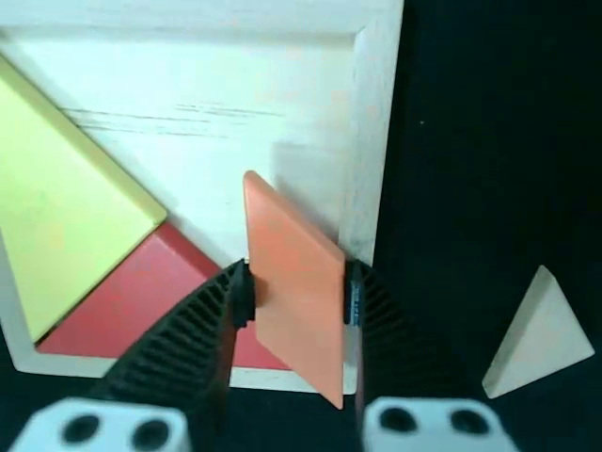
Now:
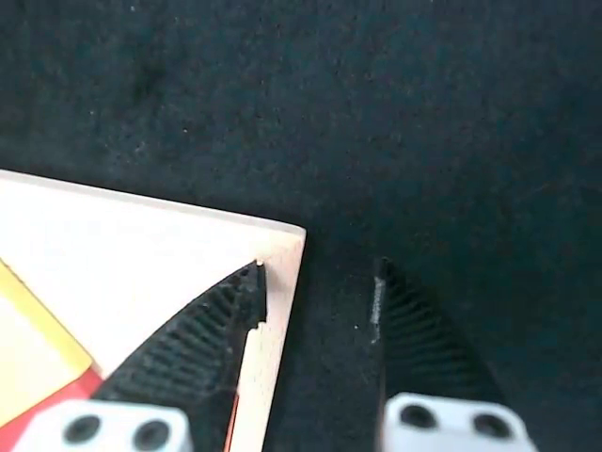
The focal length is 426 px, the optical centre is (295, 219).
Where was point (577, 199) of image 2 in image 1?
out of view
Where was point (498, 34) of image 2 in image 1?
out of view
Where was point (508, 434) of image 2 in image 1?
on the gripper
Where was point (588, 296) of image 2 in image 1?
out of view
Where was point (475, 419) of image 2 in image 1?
on the gripper
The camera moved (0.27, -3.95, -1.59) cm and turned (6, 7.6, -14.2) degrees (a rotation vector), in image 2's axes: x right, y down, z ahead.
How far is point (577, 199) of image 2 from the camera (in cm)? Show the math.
Same point in image 1: out of view, so can't triangulate
Depth: about 12.0 cm
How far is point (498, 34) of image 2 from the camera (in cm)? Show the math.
Same point in image 1: out of view, so can't triangulate
Depth: about 10.8 cm
